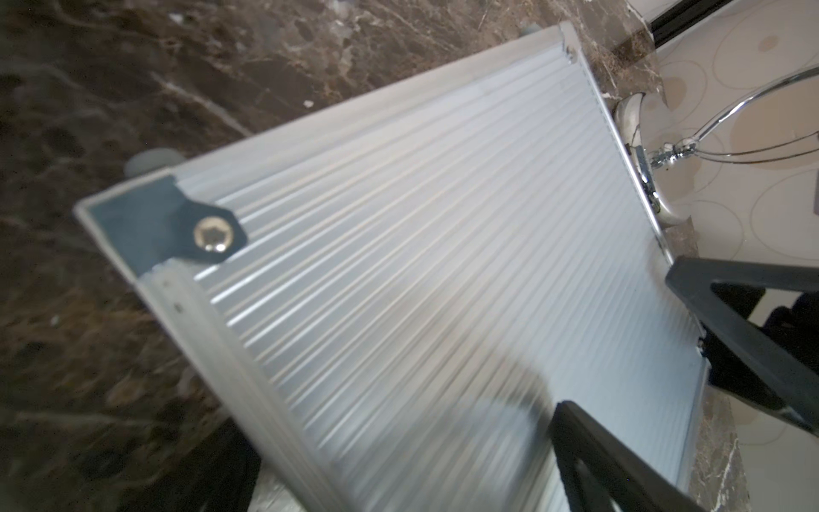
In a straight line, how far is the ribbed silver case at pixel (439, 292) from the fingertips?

43 mm

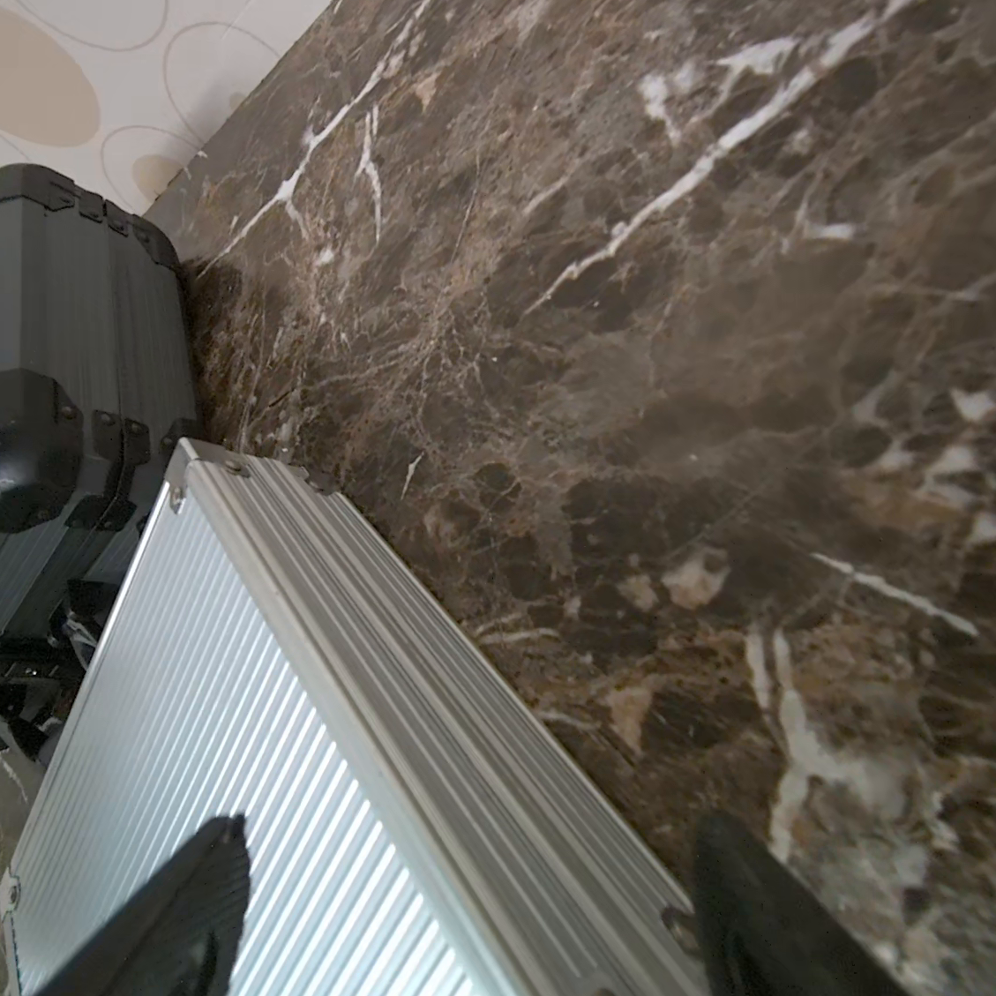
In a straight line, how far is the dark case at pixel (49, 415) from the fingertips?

257 mm

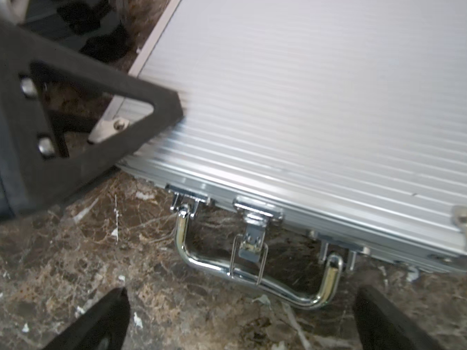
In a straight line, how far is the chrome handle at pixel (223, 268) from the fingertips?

61 mm

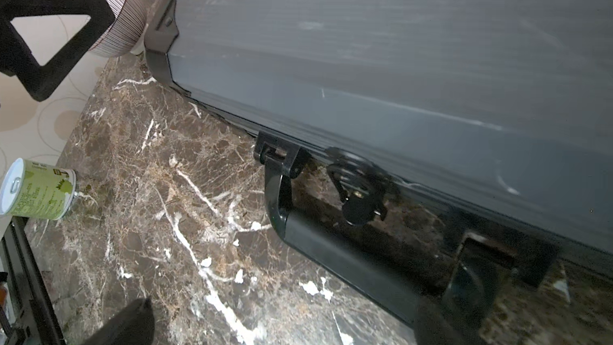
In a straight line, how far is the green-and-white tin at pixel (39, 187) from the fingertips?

434 mm

